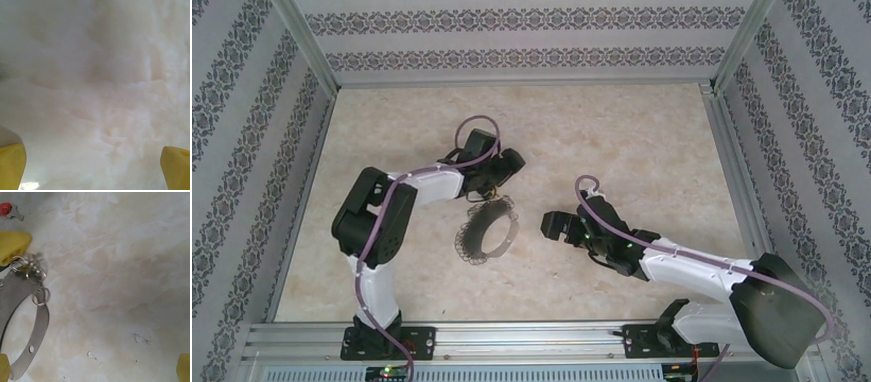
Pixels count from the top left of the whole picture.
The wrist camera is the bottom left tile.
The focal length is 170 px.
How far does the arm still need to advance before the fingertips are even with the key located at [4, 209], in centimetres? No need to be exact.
27

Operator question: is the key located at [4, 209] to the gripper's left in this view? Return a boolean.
true

